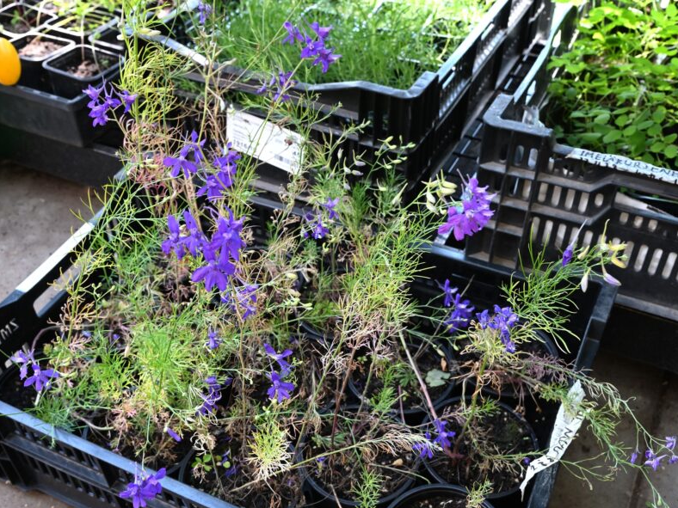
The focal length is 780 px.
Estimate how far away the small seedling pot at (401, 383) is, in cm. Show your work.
Endpoints: (347, 385), (453, 385)
True size ≈ 11.8 cm
Apparent size = 453 − 347 = 106 px
Distance from the camera = focal length × true size ÷ apparent size = 780 × 11.8 ÷ 106 = 86.8 cm
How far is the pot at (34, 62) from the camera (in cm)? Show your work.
Endpoints: (12, 42), (72, 42)
True size ≈ 10.4 cm
Apparent size = 72 − 12 = 60 px
Distance from the camera = focal length × true size ÷ apparent size = 780 × 10.4 ÷ 60 = 135.2 cm
